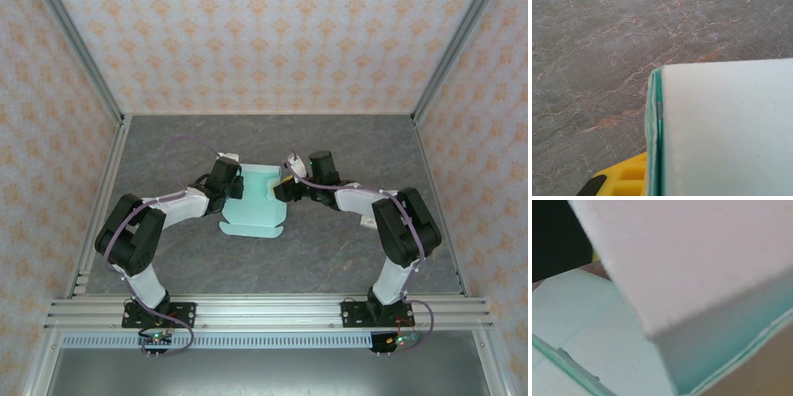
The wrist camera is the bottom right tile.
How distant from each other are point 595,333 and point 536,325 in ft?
0.228

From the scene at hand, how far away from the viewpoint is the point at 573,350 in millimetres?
247

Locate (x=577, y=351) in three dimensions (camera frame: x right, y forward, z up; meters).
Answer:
(-0.059, 0.245, -0.038)

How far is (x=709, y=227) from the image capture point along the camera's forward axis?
66 mm

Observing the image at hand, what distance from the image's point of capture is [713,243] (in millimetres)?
63

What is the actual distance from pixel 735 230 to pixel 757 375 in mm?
29

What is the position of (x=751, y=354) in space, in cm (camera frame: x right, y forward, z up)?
(1.6, 5.8, -1.0)

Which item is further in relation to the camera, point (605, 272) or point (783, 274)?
point (605, 272)

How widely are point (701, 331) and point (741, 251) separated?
1.7 centimetres

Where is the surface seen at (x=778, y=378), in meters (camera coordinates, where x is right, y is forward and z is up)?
(0.025, 0.067, -0.017)

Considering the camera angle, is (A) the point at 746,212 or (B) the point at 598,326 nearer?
(A) the point at 746,212

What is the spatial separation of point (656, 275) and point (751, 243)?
1.9cm

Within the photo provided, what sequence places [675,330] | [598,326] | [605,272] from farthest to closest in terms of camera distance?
[605,272] > [598,326] > [675,330]

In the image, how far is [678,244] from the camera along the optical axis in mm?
65

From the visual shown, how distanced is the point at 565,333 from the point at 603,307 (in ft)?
0.119

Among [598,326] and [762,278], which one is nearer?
[762,278]

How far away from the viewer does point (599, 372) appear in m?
0.226

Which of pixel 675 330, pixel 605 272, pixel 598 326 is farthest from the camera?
pixel 605 272

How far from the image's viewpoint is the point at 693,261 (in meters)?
0.061

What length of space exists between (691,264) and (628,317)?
17.7 cm

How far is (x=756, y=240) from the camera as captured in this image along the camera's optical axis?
0.203ft

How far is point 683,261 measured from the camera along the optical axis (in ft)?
0.202

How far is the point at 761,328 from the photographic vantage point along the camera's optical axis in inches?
2.33
